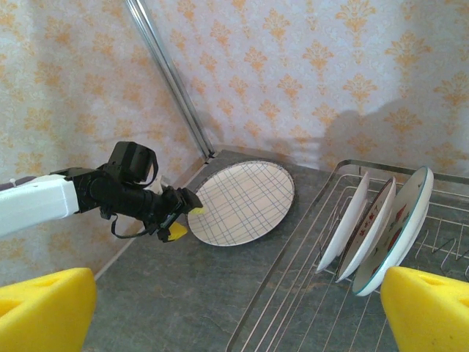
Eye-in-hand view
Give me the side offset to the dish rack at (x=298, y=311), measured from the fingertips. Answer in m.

It's 0.101m right.

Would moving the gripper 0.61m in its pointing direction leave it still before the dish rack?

Nope.

